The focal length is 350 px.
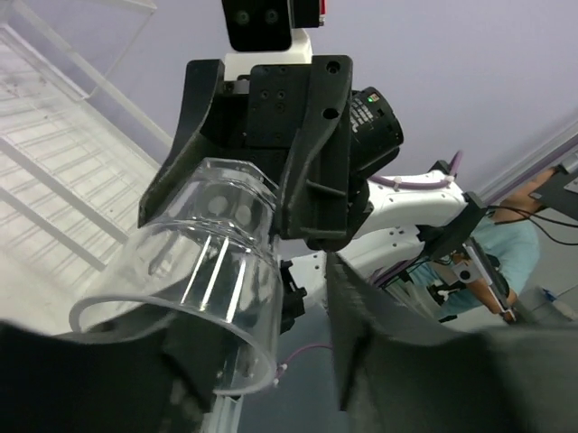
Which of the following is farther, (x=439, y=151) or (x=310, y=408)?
(x=439, y=151)

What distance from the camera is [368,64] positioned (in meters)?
0.635

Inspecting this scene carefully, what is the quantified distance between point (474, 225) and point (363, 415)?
453mm

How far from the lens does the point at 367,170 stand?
284mm

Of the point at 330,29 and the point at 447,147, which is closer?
the point at 330,29

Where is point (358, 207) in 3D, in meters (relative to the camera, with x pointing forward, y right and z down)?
(0.339, 0.061, -0.012)

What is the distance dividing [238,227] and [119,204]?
0.514m

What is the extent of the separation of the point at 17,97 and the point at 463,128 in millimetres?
773

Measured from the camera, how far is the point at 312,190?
177 mm

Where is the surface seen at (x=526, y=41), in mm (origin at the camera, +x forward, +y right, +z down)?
(603, 402, -309)

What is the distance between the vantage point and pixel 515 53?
0.613 metres

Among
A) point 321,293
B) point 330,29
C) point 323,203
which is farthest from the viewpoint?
point 330,29

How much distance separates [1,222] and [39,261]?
0.200 feet

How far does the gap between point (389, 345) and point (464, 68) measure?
2.306ft

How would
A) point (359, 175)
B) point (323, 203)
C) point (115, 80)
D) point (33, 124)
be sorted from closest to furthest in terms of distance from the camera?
1. point (323, 203)
2. point (359, 175)
3. point (33, 124)
4. point (115, 80)

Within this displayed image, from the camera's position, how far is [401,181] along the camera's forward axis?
0.415 m

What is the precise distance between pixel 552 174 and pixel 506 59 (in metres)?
0.336

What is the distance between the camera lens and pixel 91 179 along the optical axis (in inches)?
21.78

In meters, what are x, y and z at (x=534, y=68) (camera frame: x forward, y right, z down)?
(0.622, 0.428, -0.271)

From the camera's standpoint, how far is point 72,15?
24.74 inches

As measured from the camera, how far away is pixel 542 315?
2.588 metres

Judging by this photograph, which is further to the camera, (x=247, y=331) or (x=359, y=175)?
(x=359, y=175)

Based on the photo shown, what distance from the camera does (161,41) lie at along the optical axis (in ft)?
2.106
